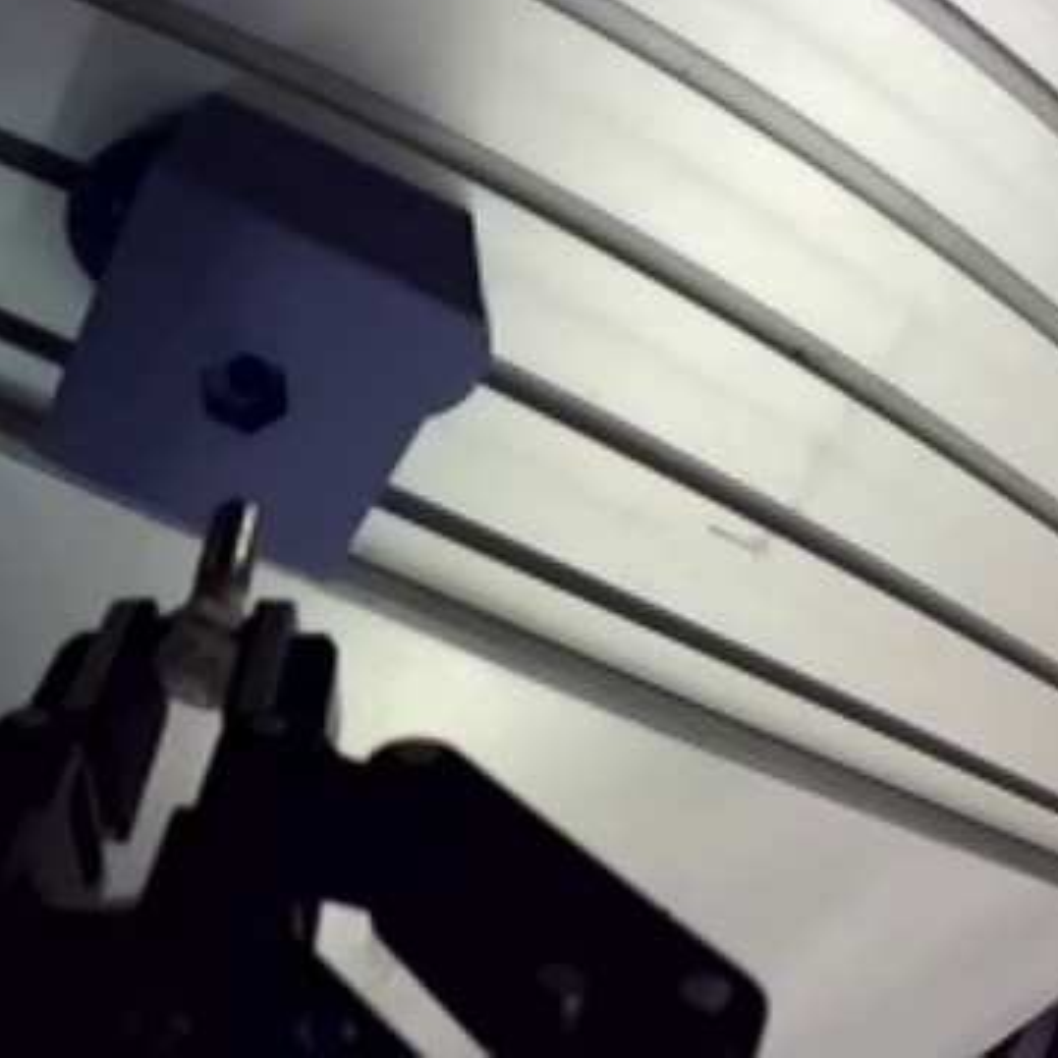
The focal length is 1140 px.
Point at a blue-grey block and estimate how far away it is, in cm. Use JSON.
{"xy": [290, 263], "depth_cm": 22.0}
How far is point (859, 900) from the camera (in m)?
0.42
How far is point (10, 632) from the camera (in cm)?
35.1
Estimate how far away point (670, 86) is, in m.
0.26
